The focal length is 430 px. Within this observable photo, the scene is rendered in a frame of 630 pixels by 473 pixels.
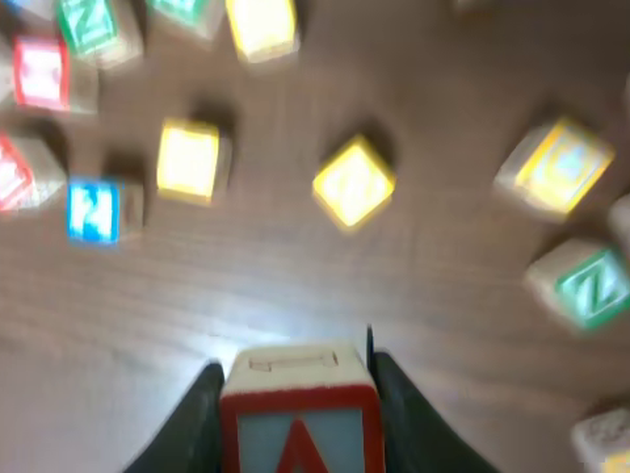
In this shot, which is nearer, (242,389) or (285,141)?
(242,389)

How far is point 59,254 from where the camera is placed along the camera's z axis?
0.257m

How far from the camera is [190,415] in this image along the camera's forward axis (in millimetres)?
68

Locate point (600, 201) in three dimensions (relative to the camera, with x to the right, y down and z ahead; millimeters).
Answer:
(151, -18, 234)

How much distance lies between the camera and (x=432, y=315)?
0.815 feet

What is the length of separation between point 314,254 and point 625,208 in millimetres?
160

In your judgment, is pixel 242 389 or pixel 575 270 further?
pixel 575 270

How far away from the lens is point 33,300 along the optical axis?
263 millimetres

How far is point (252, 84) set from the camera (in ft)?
0.773

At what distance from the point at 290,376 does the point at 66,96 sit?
0.691ft

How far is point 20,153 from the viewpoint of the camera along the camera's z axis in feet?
0.727

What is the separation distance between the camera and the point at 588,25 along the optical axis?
0.223m

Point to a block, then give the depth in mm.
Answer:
[299, 435], 69 mm

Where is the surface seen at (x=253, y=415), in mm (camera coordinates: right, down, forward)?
(-10, 29, 68)

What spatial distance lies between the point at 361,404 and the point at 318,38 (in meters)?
0.209

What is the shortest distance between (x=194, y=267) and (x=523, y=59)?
0.213m

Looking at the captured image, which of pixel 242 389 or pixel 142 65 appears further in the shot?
pixel 142 65

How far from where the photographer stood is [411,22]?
0.227 m
